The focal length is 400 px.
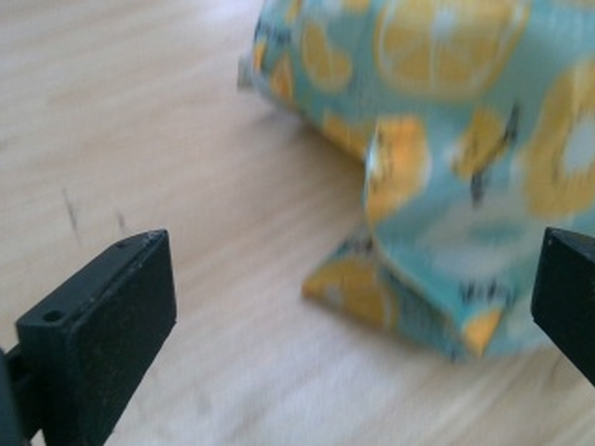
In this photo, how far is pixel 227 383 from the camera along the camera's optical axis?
0.159 meters

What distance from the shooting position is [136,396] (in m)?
0.157

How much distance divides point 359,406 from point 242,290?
0.069m

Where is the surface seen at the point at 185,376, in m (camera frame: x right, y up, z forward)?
(-0.045, -0.061, 0.161)

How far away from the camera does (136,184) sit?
0.219 metres

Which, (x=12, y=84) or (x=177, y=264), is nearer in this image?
(x=177, y=264)

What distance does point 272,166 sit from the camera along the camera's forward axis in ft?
0.735

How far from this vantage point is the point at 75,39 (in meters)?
0.300

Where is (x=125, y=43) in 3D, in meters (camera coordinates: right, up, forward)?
(-0.126, 0.132, 0.296)

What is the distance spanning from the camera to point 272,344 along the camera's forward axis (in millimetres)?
167

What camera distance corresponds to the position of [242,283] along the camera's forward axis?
184mm

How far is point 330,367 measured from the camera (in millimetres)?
161

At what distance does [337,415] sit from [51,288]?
0.137 m

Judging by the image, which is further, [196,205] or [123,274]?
[196,205]

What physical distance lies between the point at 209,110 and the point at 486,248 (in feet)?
0.588

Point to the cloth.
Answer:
[473, 175]

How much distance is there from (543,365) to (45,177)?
0.260m

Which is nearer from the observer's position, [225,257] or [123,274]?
[123,274]
